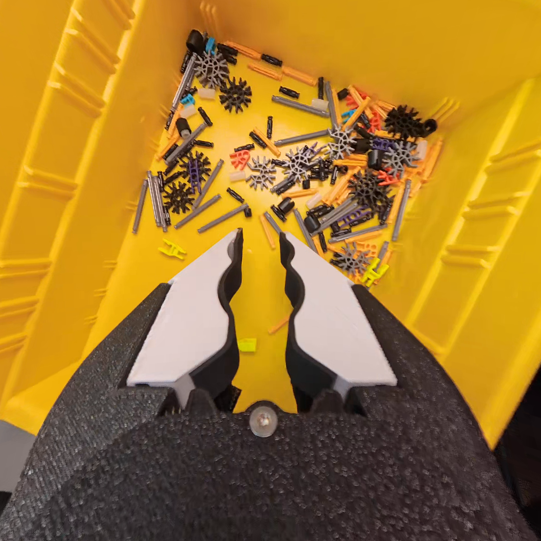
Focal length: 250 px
Does the point at x=452, y=222 sit beyond the 6 centimetres mark from the camera? Reply YES or NO. YES
Check whether the point at x=156, y=58 lies at a greater depth than the point at x=108, y=265. Reply YES or NO. NO
Between the point at x=156, y=58 and the point at x=122, y=31, what's the distance? Reply in plain English. Estimated: 2.5 centimetres.
what's the real distance the point at x=377, y=117 to the point at x=452, y=222
Reply in plain English. Approximately 8.8 centimetres.
Where along the depth axis is the point at x=377, y=117, counting from the camera? Reply in plain English. That's 16.5 centimetres.
Please tell me the depth of the point at x=443, y=151 as seen from the camera. Reply in plain English. Maybe 16.2 centimetres.
